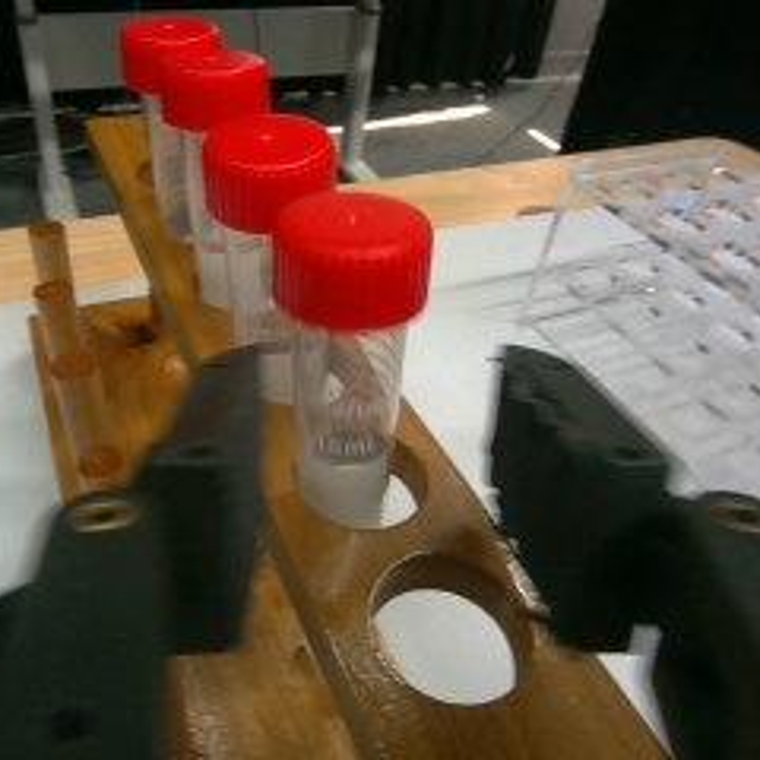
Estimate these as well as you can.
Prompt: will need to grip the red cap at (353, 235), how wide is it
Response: 1.9 centimetres

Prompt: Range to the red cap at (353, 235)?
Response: 8.3 centimetres

